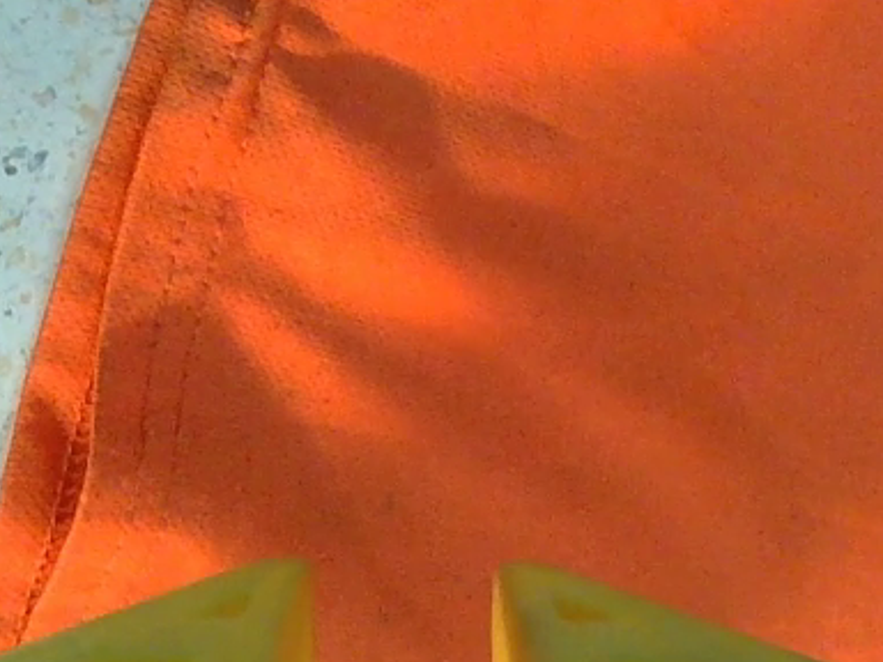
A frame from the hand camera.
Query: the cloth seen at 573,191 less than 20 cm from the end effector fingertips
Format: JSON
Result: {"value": true}
